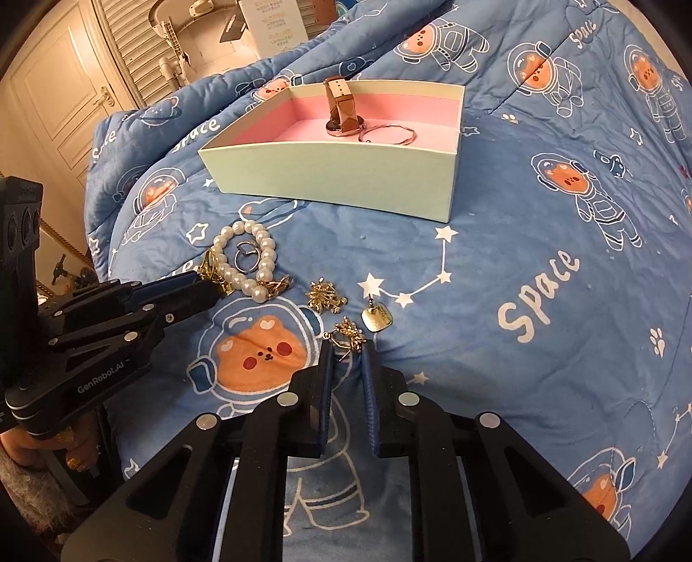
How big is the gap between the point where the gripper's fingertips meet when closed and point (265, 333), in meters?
0.043

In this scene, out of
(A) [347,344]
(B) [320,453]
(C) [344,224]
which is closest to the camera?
(B) [320,453]

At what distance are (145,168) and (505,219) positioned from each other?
403 mm

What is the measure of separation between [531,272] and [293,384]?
0.132m

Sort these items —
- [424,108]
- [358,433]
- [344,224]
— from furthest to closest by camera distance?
[424,108]
[344,224]
[358,433]

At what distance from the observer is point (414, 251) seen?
0.144 metres

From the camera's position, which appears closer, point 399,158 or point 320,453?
point 320,453

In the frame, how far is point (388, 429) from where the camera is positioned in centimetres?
6.9

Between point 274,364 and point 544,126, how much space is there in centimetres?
34.5

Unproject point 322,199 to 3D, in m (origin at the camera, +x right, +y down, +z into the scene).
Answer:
(-0.016, -0.055, 0.179)

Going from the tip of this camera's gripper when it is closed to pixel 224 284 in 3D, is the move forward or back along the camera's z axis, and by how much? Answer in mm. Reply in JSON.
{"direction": "forward", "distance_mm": 24}

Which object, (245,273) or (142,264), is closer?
(245,273)

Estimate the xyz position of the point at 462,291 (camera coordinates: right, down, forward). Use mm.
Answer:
(59, 6, 125)

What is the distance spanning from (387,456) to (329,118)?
294mm

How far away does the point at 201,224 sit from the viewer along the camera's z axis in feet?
0.635

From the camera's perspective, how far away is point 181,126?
0.847ft

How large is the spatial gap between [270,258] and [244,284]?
2.3 cm

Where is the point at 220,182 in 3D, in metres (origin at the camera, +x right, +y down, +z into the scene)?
(-0.110, -0.085, 0.205)

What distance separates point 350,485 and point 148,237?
0.249 metres

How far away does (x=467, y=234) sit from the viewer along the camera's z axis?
14.3 cm

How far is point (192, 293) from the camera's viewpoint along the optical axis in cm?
13.2

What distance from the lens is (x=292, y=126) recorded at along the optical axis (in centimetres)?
27.7

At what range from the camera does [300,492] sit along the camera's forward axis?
0.268ft

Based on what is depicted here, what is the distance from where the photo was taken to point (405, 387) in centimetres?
8.8

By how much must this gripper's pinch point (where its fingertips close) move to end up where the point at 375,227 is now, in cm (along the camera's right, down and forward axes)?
(1.7, -6.8, 3.1)

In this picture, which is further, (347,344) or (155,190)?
(155,190)

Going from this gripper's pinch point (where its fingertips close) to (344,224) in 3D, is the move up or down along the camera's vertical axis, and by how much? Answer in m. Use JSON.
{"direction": "up", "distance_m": 0.071}
